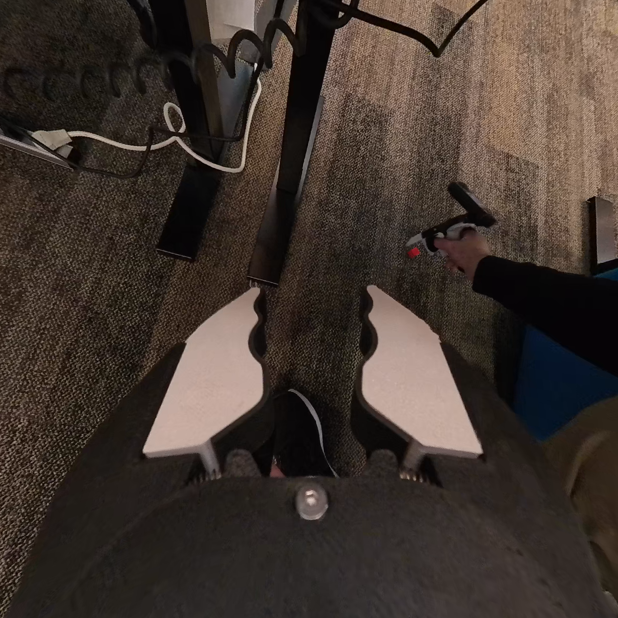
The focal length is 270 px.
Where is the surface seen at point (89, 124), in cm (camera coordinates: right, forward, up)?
(-51.7, 65.8, 43.5)

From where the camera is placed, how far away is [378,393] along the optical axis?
7.3 centimetres

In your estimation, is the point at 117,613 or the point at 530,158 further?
the point at 530,158

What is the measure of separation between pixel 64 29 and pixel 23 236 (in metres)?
0.55

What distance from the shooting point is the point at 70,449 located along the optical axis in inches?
21.06

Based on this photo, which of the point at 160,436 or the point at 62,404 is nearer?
the point at 160,436

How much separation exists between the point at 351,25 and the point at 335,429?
120.4 cm

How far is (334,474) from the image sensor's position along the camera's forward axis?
21.88 inches

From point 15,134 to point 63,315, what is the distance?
39.7cm

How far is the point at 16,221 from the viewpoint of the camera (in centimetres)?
59.1

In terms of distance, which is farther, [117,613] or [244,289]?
[244,289]

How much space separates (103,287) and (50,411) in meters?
0.26

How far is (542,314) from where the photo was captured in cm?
37.2

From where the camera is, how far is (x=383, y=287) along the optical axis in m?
0.72

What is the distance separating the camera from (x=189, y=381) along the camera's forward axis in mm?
77

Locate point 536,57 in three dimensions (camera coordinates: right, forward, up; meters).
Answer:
(0.859, 1.021, 0.948)

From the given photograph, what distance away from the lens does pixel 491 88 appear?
944mm

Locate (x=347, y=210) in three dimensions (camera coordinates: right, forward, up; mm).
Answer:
(108, 747, 269)

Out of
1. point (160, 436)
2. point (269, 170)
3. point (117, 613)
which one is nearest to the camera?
point (117, 613)

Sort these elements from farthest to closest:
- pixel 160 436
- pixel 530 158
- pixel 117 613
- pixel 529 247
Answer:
pixel 530 158 → pixel 529 247 → pixel 160 436 → pixel 117 613

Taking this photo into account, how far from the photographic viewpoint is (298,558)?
0.138 feet

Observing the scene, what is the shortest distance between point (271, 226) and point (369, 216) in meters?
0.28

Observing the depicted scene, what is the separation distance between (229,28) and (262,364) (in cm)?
73.3
